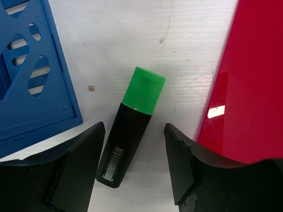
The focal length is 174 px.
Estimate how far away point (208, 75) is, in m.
0.14
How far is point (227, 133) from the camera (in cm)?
13.9
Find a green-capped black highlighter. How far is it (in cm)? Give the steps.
Location: (131, 124)
Edge pixels: (104, 184), (152, 72)
Span in the image = sqrt((152 - 104)**2 + (184 - 72)**2) = 122 px
Physical span ~ 10.4 cm
Depth = focal length * physical span / span in the image = 174 * 10.4 / 122 = 14.8 cm
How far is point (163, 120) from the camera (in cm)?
15.1
